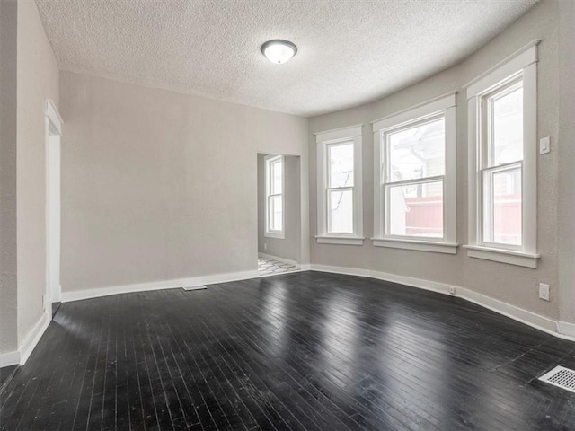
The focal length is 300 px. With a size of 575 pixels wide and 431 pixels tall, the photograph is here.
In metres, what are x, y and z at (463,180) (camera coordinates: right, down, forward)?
(2.25, -0.45, 3.83)

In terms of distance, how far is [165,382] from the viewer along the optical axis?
199cm

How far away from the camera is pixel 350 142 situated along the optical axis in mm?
5449

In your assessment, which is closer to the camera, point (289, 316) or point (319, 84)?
point (289, 316)

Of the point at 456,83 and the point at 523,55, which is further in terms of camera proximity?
the point at 456,83

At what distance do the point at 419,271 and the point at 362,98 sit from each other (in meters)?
2.89

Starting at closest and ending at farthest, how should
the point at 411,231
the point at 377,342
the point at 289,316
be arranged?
the point at 377,342
the point at 289,316
the point at 411,231

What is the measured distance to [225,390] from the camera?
189 cm

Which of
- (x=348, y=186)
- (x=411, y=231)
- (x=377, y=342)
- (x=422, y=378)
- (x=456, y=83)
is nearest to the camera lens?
(x=422, y=378)

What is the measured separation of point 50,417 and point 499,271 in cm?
401

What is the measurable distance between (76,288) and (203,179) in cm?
228

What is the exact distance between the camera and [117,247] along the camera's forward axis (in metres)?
4.18

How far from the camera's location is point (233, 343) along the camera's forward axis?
2.59 metres

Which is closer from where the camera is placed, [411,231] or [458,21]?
[458,21]

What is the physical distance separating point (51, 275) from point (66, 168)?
4.48 feet

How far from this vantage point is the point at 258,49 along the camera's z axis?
345cm

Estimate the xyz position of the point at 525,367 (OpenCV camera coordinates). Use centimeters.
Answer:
(168, 108, 212)

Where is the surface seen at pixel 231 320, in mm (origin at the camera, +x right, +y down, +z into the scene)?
(-593, 1106, 3166)

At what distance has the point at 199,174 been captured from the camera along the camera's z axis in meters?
4.81

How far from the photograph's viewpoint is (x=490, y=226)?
3.52 m

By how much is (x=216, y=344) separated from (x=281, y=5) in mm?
3066

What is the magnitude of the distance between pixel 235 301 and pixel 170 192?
1.97 meters

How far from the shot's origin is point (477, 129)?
3574 mm
